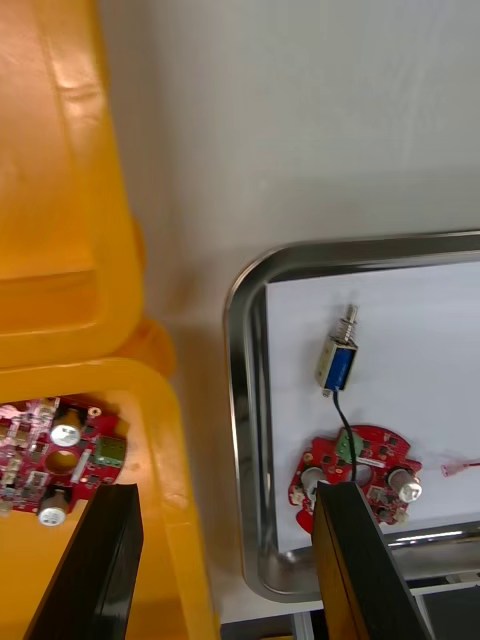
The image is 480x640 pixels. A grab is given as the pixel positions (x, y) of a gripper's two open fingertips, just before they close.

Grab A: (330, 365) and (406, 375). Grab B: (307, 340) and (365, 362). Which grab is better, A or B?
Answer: B

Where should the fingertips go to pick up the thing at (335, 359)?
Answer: [[308, 339], [367, 355]]

